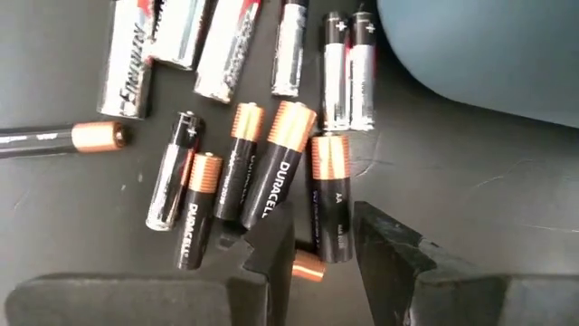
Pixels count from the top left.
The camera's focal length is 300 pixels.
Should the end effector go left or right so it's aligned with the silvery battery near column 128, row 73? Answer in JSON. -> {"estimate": "left"}
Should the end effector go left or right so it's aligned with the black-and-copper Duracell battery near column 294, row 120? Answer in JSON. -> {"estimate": "left"}
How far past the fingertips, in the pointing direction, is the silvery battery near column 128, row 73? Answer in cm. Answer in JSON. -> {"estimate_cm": 1.0}
